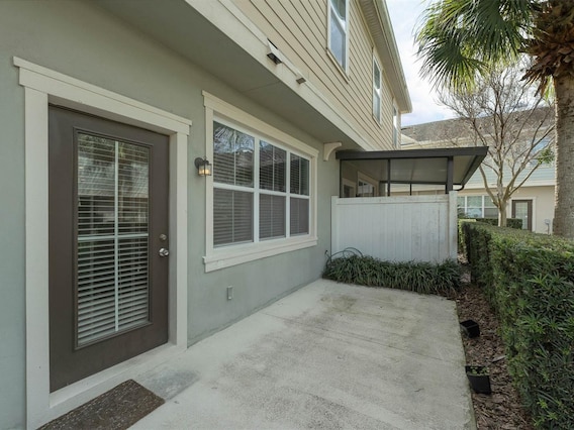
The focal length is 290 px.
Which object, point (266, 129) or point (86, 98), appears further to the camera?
point (266, 129)

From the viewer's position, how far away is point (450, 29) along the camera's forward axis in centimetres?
453

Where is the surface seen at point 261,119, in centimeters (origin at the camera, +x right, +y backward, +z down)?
(-37, -408, -136)

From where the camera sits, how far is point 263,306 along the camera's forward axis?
4.25 metres

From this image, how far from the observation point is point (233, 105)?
357 cm

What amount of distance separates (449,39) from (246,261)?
189 inches

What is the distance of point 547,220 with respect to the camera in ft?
45.9

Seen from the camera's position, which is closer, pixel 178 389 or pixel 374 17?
pixel 178 389

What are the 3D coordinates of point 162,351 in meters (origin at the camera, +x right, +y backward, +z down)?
(-1.20, -2.75, 1.32)

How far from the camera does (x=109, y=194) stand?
7.90 feet

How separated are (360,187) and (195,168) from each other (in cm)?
772

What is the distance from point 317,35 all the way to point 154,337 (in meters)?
4.80

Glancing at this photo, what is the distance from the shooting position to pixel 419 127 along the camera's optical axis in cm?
1922

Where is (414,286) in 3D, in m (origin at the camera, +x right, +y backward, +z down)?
(2.38, -5.37, 1.32)

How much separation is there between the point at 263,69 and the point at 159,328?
2.89 metres

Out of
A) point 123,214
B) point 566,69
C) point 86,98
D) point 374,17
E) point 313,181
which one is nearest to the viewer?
point 86,98

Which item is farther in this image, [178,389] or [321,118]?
[321,118]

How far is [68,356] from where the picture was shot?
6.98 ft

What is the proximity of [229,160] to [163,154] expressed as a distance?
3.24ft

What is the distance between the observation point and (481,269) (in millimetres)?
4789

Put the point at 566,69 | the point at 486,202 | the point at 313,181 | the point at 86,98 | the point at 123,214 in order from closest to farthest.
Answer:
the point at 86,98 < the point at 123,214 < the point at 566,69 < the point at 313,181 < the point at 486,202

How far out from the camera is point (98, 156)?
7.65 feet

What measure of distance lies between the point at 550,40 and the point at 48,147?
5562 mm
